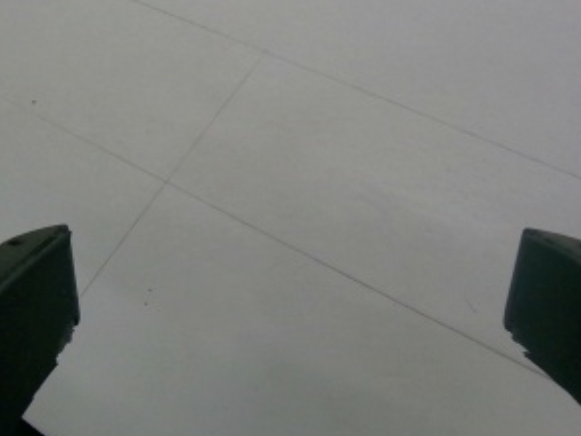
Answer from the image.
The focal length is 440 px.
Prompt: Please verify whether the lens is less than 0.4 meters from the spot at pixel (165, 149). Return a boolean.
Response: true

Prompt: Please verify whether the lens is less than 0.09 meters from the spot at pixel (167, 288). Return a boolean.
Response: false

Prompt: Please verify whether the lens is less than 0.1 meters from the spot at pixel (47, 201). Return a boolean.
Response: false

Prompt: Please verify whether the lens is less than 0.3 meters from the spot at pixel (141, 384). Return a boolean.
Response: true

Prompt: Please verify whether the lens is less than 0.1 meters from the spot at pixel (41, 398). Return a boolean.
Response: false

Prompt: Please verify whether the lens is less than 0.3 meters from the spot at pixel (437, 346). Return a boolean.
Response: true

